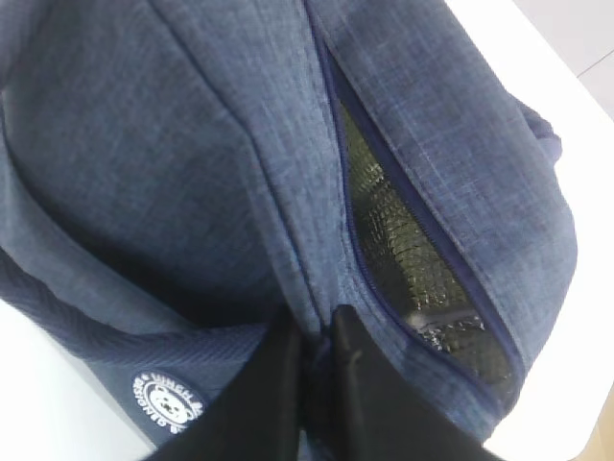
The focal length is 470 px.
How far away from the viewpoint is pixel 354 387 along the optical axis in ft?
0.261

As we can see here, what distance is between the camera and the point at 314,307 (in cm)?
9.4

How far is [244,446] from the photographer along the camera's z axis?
64mm

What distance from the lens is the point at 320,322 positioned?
0.098m

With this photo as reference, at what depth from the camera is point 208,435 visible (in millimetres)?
67

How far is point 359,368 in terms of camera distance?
8.6 cm

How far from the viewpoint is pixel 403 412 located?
0.073m

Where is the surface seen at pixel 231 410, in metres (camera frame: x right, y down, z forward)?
(-0.012, 0.030, 0.073)

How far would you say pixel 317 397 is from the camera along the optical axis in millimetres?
97

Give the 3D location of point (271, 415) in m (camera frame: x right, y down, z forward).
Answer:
(-0.005, 0.030, 0.072)

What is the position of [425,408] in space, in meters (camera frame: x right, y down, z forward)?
(0.019, 0.030, 0.074)

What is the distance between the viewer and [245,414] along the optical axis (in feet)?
0.238
